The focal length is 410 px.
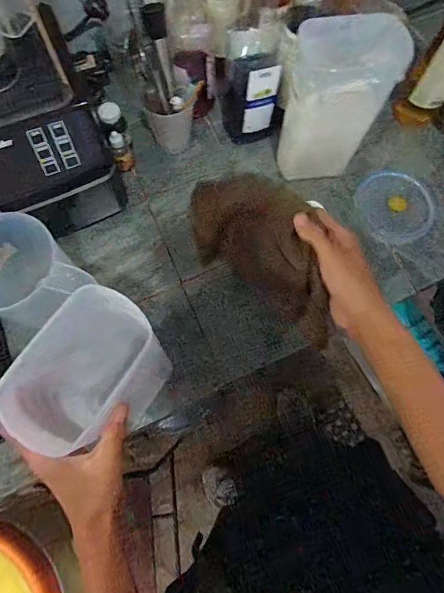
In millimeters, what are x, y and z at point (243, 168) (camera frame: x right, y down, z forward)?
(36, -218, 661)

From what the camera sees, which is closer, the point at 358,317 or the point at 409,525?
the point at 358,317

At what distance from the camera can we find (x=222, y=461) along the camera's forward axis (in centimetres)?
54.5

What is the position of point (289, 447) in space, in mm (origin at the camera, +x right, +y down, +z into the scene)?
(81, 179, 537)

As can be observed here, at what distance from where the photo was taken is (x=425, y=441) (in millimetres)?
415

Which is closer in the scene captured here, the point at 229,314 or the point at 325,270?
the point at 325,270

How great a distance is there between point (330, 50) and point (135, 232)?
0.366 m

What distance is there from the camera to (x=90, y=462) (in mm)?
351

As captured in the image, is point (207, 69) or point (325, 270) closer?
point (325, 270)

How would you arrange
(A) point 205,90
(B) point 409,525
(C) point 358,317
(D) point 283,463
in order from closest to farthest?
(C) point 358,317, (B) point 409,525, (D) point 283,463, (A) point 205,90

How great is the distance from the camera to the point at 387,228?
1.997 feet

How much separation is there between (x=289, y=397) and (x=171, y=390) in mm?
149

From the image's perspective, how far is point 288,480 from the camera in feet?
1.748

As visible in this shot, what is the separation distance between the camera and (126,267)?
589 mm

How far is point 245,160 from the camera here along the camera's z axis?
657 millimetres

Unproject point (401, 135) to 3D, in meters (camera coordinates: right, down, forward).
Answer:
(0.305, -0.275, 0.658)

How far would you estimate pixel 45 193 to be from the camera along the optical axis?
461 millimetres

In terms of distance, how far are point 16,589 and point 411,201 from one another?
2.633 feet

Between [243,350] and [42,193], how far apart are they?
0.322 metres

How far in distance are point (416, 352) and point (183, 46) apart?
1.642 ft

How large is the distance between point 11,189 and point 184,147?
0.965 ft

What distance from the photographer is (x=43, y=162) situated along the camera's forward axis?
1.456 feet

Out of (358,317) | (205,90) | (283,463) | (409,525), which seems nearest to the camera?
(358,317)
